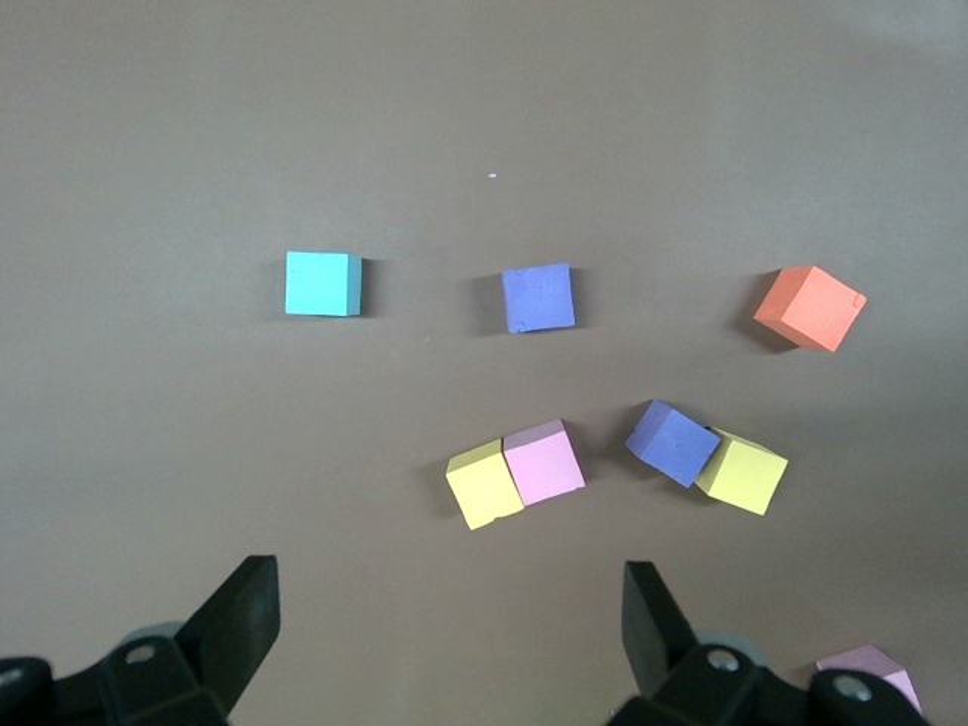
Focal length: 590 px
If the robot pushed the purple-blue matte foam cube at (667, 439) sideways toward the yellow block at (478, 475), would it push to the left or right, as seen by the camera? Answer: left
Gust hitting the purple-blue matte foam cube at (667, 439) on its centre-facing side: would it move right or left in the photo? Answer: right
